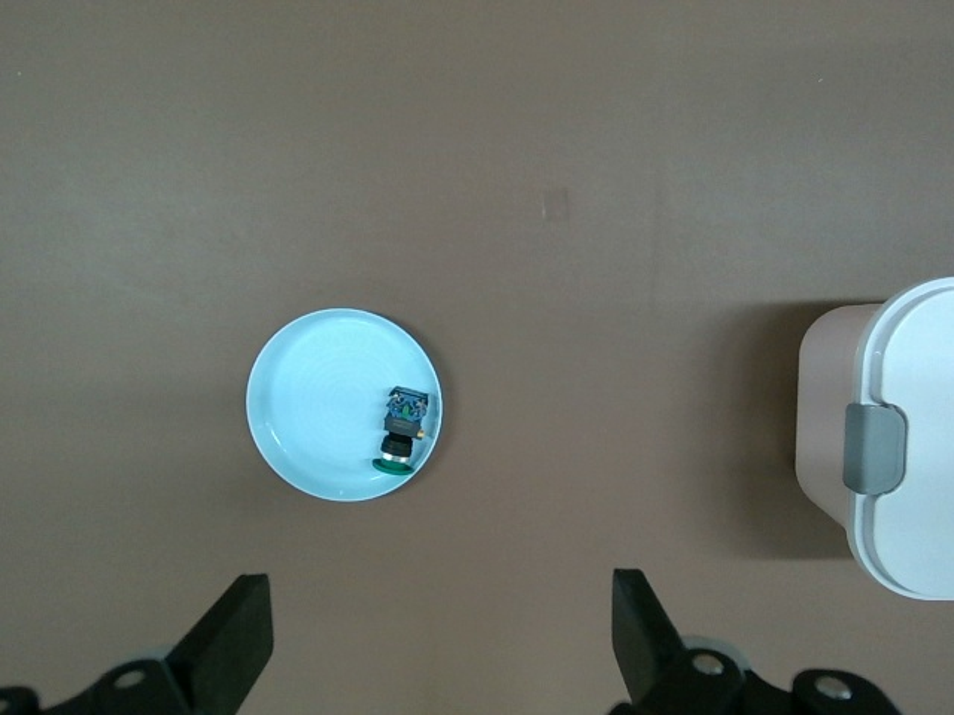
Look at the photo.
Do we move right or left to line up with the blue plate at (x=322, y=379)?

left

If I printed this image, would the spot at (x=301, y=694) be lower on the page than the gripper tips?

yes

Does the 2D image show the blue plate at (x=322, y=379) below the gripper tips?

no

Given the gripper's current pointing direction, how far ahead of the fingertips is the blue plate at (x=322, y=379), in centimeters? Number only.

39.5

